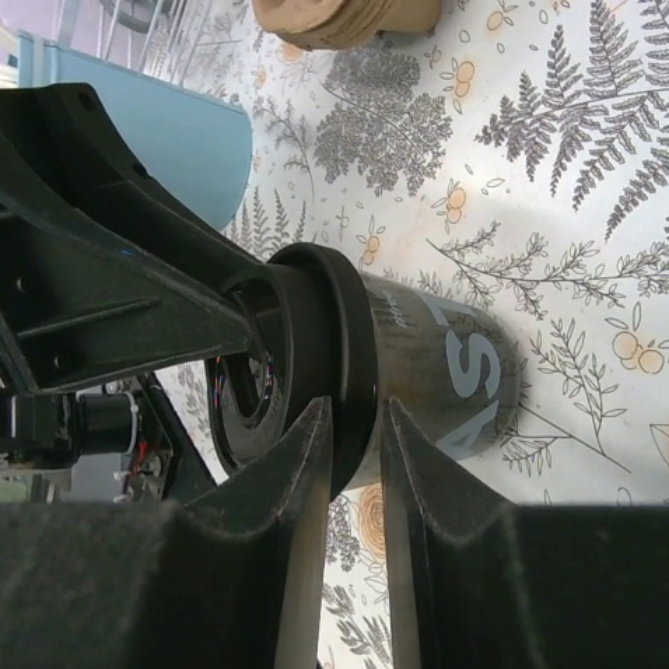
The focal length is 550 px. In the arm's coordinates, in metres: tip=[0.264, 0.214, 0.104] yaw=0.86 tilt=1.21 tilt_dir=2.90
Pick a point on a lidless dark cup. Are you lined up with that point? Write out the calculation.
Lidless dark cup: pixel (357, 339)
Where the gripper would land, going straight down: (364, 409)
Error right in the picture ≈ -0.003 m
Error up in the picture ≈ 0.020 m
Picture right, in the arm's axes = (cos(yaw), sin(yaw)) = (cos(0.86), sin(0.86)) = (0.652, 0.758)
Picture up, in the arm's axes = (-sin(yaw), cos(yaw)) = (-0.758, 0.652)
Move = error right · picture right + error up · picture up = -0.003 · (0.652, 0.758) + 0.020 · (-0.758, 0.652) = (-0.017, 0.011) m
Goal = tip + move = (0.264, 0.214) + (-0.017, 0.011) = (0.247, 0.225) m
Distance to move = √((-0.017)² + 0.011²) = 0.02025 m
Lined up (within 0.02 m)? 0.02025 ≥ 0.02, so no
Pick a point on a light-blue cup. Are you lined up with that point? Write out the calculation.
Light-blue cup: pixel (189, 137)
Where the gripper would land, going straight down: (364, 409)
Error right in the picture ≈ -0.257 m
Error up in the picture ≈ 0.193 m
Picture right, in the arm's axes = (cos(yaw), sin(yaw)) = (cos(0.86), sin(0.86)) = (0.652, 0.758)
Picture up, in the arm's axes = (-sin(yaw), cos(yaw)) = (-0.758, 0.652)
Move = error right · picture right + error up · picture up = -0.257 · (0.652, 0.758) + 0.193 · (-0.758, 0.652) = (-0.314, -0.069) m
Goal = tip + move = (0.264, 0.214) + (-0.314, -0.069) = (-0.050, 0.145) m
Distance to move = √((-0.314)² + (-0.069)²) = 0.321 m
Lined up (within 0.02 m)? 0.321 ≥ 0.02, so no
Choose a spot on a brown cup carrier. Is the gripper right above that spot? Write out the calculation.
Brown cup carrier: pixel (308, 24)
Where the gripper would land, going straight down: (364, 409)
Error right in the picture ≈ -0.072 m
Error up in the picture ≈ 0.169 m
Picture right, in the arm's axes = (cos(yaw), sin(yaw)) = (cos(0.86), sin(0.86)) = (0.652, 0.758)
Picture up, in the arm's axes = (-sin(yaw), cos(yaw)) = (-0.758, 0.652)
Move = error right · picture right + error up · picture up = -0.072 · (0.652, 0.758) + 0.169 · (-0.758, 0.652) = (-0.175, 0.056) m
Goal = tip + move = (0.264, 0.214) + (-0.175, 0.056) = (0.089, 0.270) m
Distance to move = √((-0.175)² + 0.056²) = 0.184 m
Lined up (within 0.02 m)? 0.184 ≥ 0.02, so no
